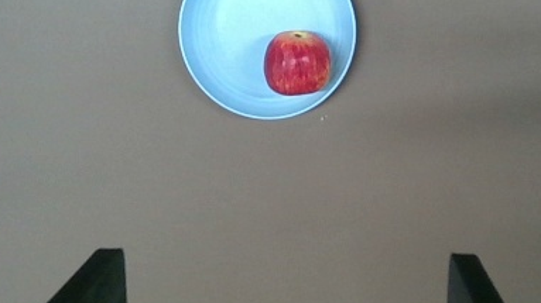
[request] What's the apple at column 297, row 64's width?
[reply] about 70 millimetres
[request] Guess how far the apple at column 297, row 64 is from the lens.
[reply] about 572 millimetres
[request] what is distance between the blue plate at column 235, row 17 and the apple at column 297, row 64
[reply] about 108 millimetres
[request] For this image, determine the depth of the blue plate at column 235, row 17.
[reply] about 628 millimetres
